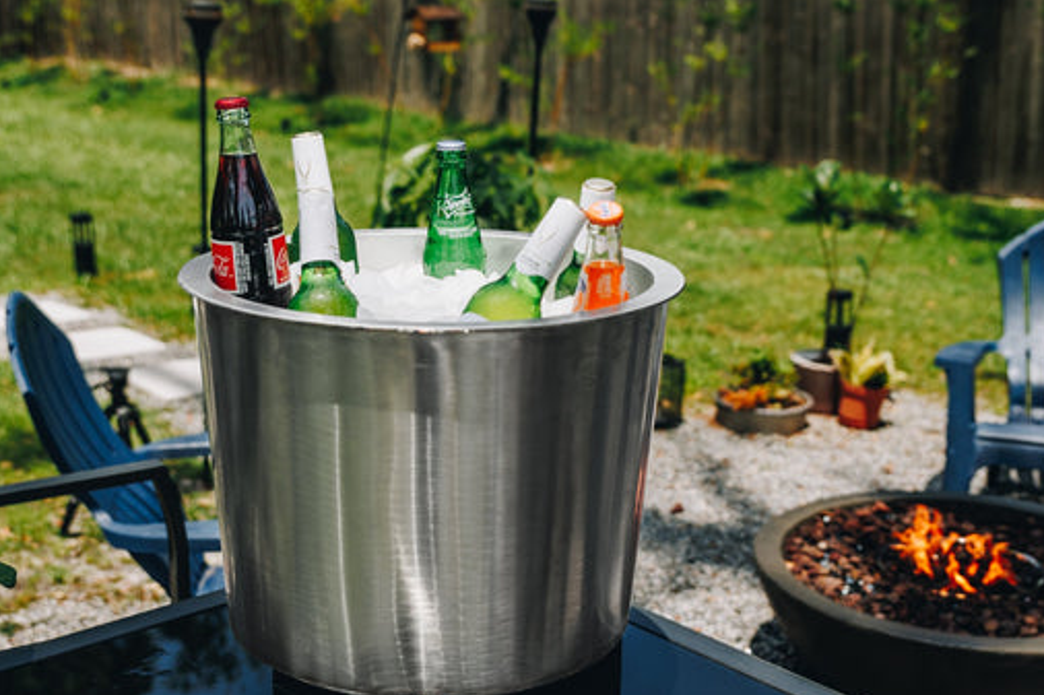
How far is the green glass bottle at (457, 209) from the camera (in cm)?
128.6
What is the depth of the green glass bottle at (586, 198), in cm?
130.6
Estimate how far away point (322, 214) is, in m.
1.146
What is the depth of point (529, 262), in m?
1.155
